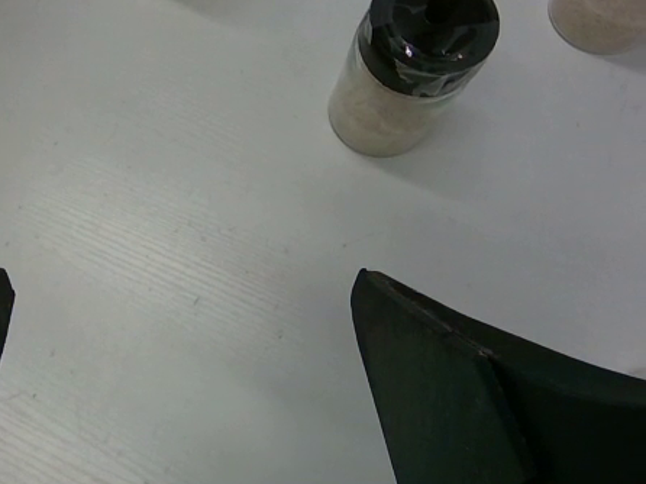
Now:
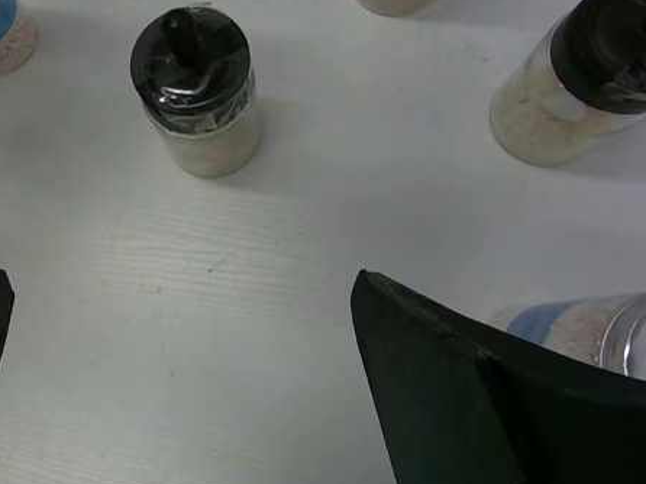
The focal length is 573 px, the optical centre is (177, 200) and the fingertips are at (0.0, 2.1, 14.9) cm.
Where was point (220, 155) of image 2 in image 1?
[394, 132]
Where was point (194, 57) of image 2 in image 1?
[447, 14]
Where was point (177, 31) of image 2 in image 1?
out of view
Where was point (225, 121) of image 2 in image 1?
[447, 90]
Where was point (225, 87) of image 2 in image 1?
[466, 54]
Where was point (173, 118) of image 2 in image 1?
[403, 69]
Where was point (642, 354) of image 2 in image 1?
out of view
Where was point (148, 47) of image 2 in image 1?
out of view
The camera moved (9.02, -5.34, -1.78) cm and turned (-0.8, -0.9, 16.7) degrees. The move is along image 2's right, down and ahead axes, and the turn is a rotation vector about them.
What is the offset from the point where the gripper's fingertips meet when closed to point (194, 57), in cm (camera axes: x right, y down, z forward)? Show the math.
In image 1: (447, 14)
Lens distortion: small
With the camera's turn undone = (447, 14) rotated by (0.8, 0.9, -16.7) degrees = (392, -68)
Parallax in x = 392 − 194 = 198 px
Pixels from centre = 392 − 177 = 215 px
Depth = (focal length × move right − pixels from centre × move ahead) / parallax = (573 × 9.02 − 215 × (-1.78)) / 198 = (5168.46 − (-382.7)) / 198 = 5551.16 / 198 = 28.0 cm
Right of the camera = (x − centre x) × depth / focal length = (194 − 177) × 28.0 / 573 = 0.8 cm
Down from the camera = (y − centre y) × depth / focal length = (57 − 200) × 28.0 / 573 = -7.0 cm
Offset = (right, down, depth) − fingertips = (0.8, -7.0, 28.0) − (0.0, 2.1, 14.9) = (0.8, -9.1, 13.1) cm
Between the fingers? no
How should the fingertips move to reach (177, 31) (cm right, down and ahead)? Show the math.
In image 1: out of view, so can't triangulate
Estimated depth ≈ 25.1 cm
Right of the camera = (x − centre x) × depth / focal length = (177 − 177) × 25.1 / 573 = 0.0 cm
Down from the camera = (y − centre y) × depth / focal length = (31 − 200) × 25.1 / 573 = -7.4 cm
Offset = (right, down, depth) − fingertips = (0.0, -7.4, 25.1) − (0.0, 2.1, 14.9) = (0.0, -9.5, 10.2) cm
Between the fingers? no
